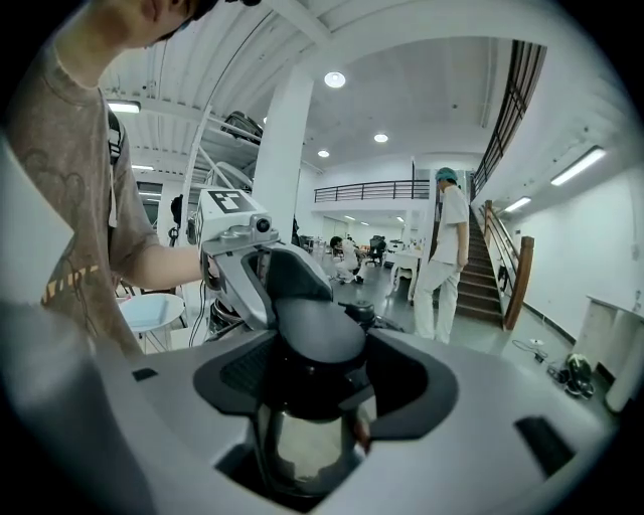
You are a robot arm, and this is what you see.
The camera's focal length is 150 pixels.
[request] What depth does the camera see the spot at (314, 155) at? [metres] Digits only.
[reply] 6.799
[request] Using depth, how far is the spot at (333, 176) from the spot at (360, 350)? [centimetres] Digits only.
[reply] 851.1
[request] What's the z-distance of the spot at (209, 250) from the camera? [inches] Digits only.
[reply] 5.1
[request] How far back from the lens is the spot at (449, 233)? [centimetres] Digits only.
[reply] 106.8
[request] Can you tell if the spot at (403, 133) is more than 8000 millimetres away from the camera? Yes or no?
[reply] No
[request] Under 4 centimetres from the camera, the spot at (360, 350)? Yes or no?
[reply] No
